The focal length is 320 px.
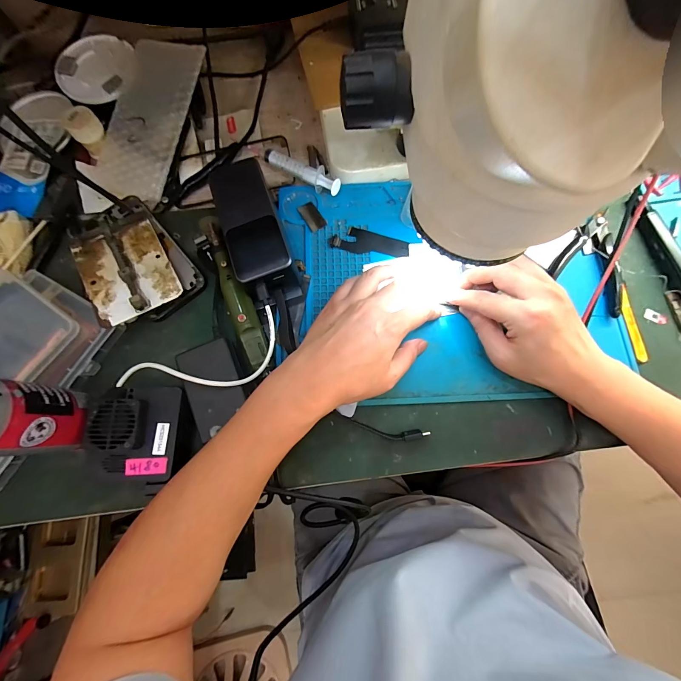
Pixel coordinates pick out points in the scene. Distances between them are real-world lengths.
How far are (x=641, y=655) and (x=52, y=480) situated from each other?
4.966 feet

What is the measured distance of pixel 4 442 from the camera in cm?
20.3

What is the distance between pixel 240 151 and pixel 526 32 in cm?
37.1

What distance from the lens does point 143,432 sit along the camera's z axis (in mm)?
262

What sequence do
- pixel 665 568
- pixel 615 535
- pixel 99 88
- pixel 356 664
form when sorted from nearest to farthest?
pixel 356 664, pixel 99 88, pixel 665 568, pixel 615 535

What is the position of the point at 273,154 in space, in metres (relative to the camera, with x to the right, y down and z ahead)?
(-0.075, -0.209, 0.355)

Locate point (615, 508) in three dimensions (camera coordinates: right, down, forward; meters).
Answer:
(0.844, 0.515, 0.974)

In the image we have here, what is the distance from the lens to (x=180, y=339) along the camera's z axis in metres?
0.316

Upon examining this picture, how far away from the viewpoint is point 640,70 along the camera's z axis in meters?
0.072

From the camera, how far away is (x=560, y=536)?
451 millimetres

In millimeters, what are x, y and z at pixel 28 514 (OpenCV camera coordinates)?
(-273, 152, 278)

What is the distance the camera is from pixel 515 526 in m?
0.458

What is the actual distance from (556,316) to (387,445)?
0.177 m

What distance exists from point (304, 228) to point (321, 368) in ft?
0.611

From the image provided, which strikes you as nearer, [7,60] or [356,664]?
[356,664]

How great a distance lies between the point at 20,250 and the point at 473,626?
1.774ft

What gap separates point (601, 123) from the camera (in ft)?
0.253

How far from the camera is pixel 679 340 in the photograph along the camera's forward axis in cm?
31.4

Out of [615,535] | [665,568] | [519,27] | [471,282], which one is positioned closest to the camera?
[519,27]

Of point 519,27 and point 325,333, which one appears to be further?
point 325,333

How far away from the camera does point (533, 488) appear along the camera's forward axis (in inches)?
19.01

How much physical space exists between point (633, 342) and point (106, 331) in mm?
511

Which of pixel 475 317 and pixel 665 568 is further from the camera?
pixel 665 568
